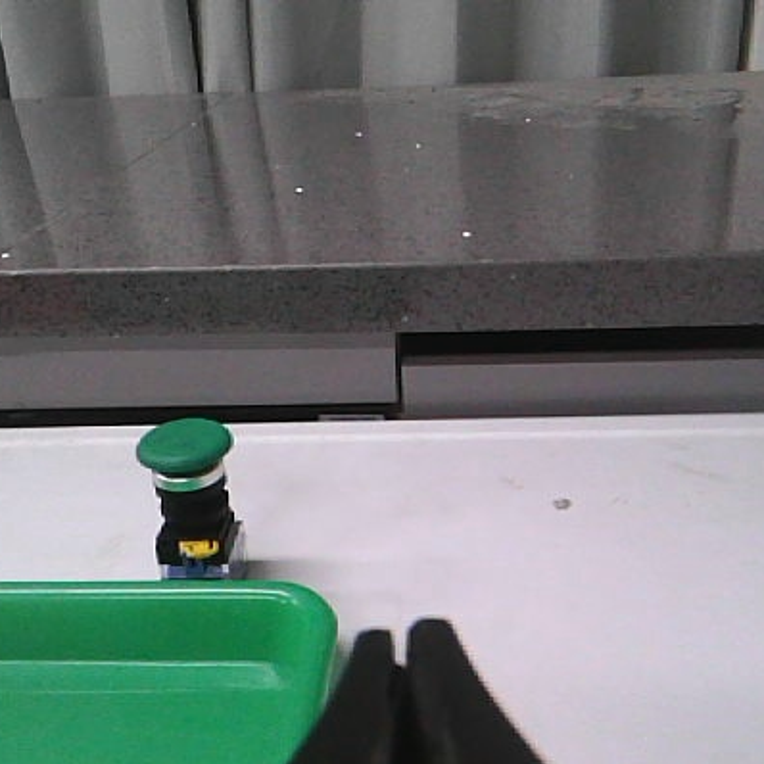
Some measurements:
wrist camera vertical offset from the gripper's centerline to the green tray located at (10, 749)
In m, please.
down by 0.15

Estimate the straight-line distance from the gripper tips to the green button located at (185, 446). In m, please. Number only.
0.28

You're trying to reach the green tray located at (10, 749). Move left or right?
left

How far forward must the end effector still travel before its fingertips draw level with the green tray located at (10, 749) in m? Number only.
0.18

